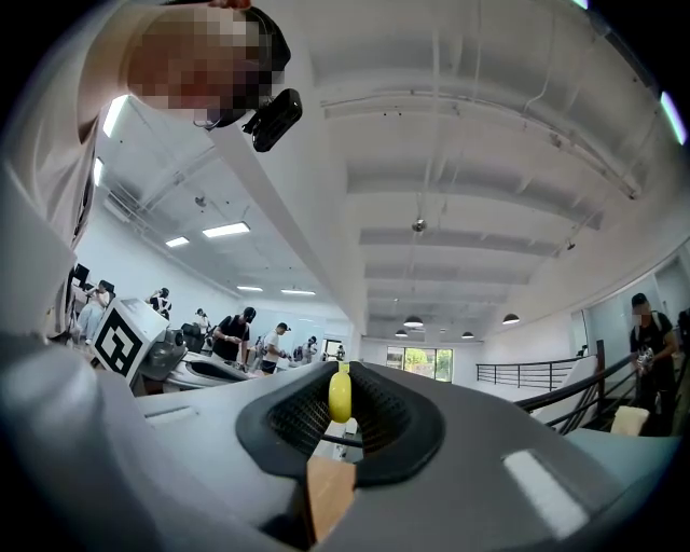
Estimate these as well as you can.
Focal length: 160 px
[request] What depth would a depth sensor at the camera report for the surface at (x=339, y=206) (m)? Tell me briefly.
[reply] 2.22 meters or so.
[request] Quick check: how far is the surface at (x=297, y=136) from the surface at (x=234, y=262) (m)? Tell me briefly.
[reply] About 6.20 meters apart.
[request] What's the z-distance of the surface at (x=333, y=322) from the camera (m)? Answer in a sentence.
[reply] Its depth is about 6.49 meters.
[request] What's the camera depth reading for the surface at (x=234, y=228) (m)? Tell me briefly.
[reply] 2.48 meters, roughly.
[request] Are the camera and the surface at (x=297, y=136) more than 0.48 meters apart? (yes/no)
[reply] yes
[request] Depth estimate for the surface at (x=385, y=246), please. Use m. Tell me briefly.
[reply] Approximately 3.87 meters.
